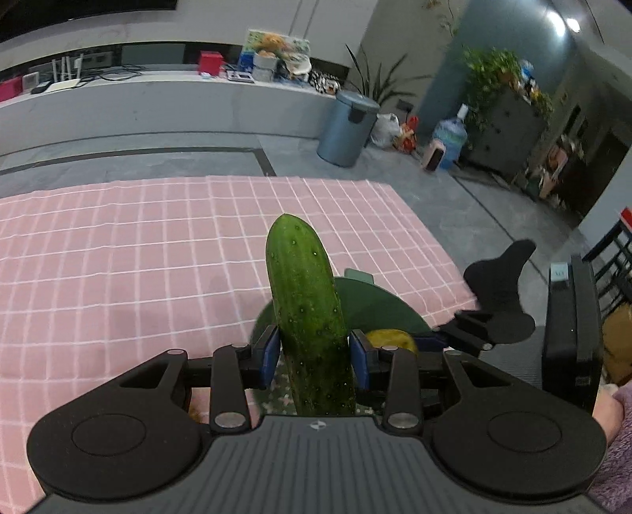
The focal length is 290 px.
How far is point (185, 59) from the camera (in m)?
1.279
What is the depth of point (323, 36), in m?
1.438
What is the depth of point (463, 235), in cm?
153.9
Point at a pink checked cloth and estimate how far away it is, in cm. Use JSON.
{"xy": [117, 273], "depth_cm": 30.2}
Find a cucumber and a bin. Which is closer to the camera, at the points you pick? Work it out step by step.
Cucumber: pixel (306, 300), depth ≈ 14.7 cm
Bin: pixel (354, 113), depth ≈ 134.7 cm
Comparison: 14.7 < 134.7
Answer: cucumber
